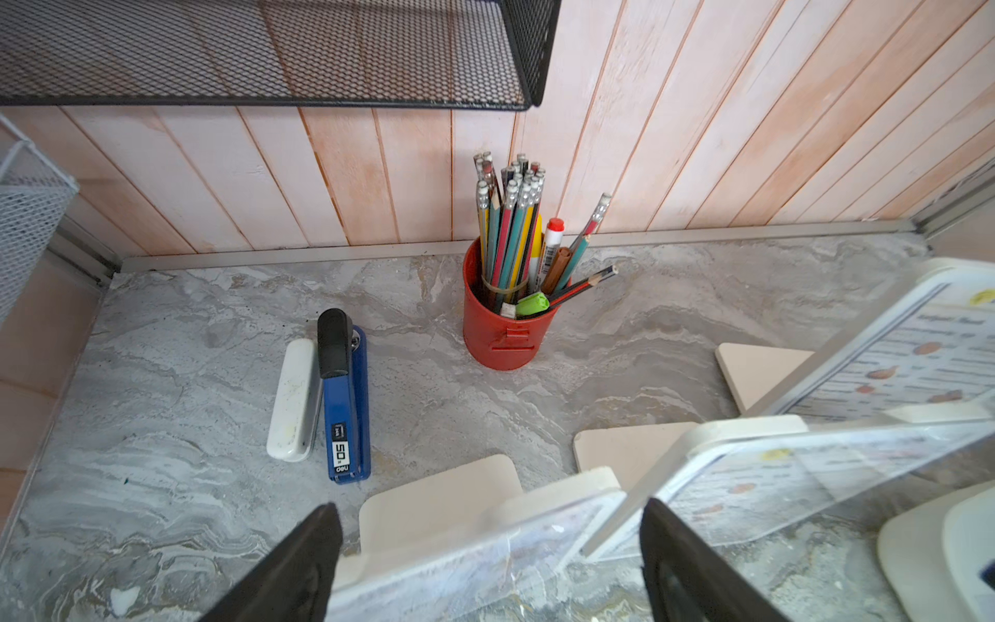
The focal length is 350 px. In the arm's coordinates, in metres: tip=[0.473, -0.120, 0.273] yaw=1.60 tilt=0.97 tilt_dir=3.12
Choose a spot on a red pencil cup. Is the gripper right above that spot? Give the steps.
Red pencil cup: pixel (502, 342)
Where the gripper would land: (479, 517)
Gap right in the picture ≈ 0.026 m
Gap up in the picture ≈ 0.130 m
Picture right, in the arm's axes = (cos(yaw), sin(yaw)) = (cos(1.60), sin(1.60)) = (-0.029, 1.000)
Picture up, in the arm's axes = (-sin(yaw), cos(yaw)) = (-1.000, -0.029)
Move = gap right × picture right + gap up × picture up = 0.026 × (-0.029, 1.000) + 0.130 × (-1.000, -0.029) = (-0.131, 0.022) m
Goal = tip + move = (0.473, -0.120) + (-0.131, 0.022) = (0.342, -0.098) m
Length of the move = √((-0.131)² + 0.022²) = 0.133 m
Lined up (within 0.02 m)? 0.133 ≥ 0.02, so no
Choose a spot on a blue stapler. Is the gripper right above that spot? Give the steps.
Blue stapler: pixel (340, 338)
Where the gripper would land: (479, 517)
Gap right in the picture ≈ -0.123 m
Gap up in the picture ≈ 0.138 m
Picture right, in the arm's axes = (cos(yaw), sin(yaw)) = (cos(1.60), sin(1.60)) = (-0.029, 1.000)
Picture up, in the arm's axes = (-sin(yaw), cos(yaw)) = (-1.000, -0.029)
Move = gap right × picture right + gap up × picture up = -0.123 × (-0.029, 1.000) + 0.138 × (-1.000, -0.029) = (-0.134, -0.127) m
Goal = tip + move = (0.473, -0.120) + (-0.134, -0.127) = (0.339, -0.247) m
Length of the move = √((-0.134)² + (-0.127)²) = 0.185 m
Lined up (within 0.02 m)? 0.185 ≥ 0.02, so no
